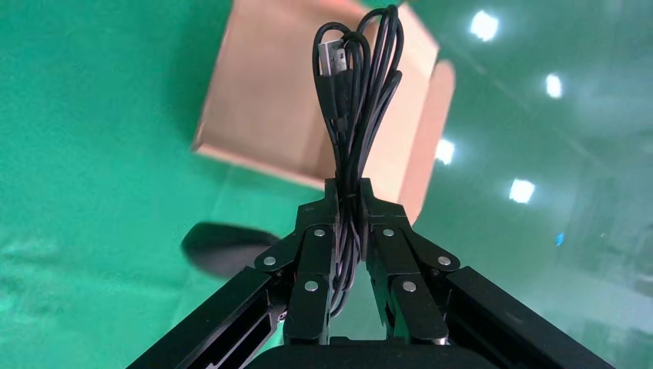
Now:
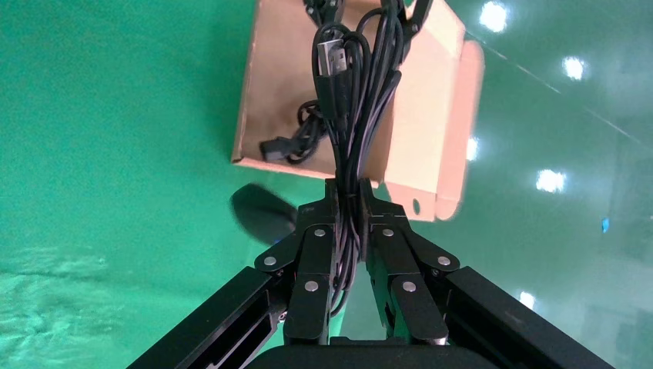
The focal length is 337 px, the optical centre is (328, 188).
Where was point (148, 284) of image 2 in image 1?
[98, 268]
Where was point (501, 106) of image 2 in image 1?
[472, 118]
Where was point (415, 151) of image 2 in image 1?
[380, 157]
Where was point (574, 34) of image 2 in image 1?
[551, 53]
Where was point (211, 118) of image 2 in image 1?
[173, 109]
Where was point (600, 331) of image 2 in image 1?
hidden
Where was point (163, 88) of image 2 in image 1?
[125, 76]
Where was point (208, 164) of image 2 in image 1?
[167, 154]
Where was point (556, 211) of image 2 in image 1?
[515, 222]
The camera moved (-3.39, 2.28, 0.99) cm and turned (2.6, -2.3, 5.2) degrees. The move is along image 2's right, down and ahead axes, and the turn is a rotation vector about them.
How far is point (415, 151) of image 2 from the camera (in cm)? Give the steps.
Same point in image 1: (380, 157)
Lens distortion: small
Corrected for the turn = (380, 157) rotated by (-2.6, 2.3, -5.2) degrees = (391, 167)
Shift in x = 391 − 415 = -24 px
Pixels from centre = 391 − 328 = 63 px
Depth = (focal length × move right − pixels from centre × move ahead) / shift = (337 × (-3.39) − 63 × 0.99) / (-24) = (-1142.43 − 62.37) / (-24) = -1204.8 / (-24) = 50.2 cm
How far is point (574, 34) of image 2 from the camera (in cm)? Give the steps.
Same point in image 1: (551, 53)
Lens distortion: small
Corrected for the turn = (551, 53) rotated by (-2.6, 2.3, -5.2) degrees = (554, 47)
Shift in x = 554 − 574 = -20 px
Pixels from centre = 554 − 328 = 226 px
Depth = (focal length × move right − pixels from centre × move ahead) / shift = (337 × (-3.39) − 226 × 0.99) / (-20) = (-1142.43 − 223.74) / (-20) = -1366.17 / (-20) = 68.3 cm
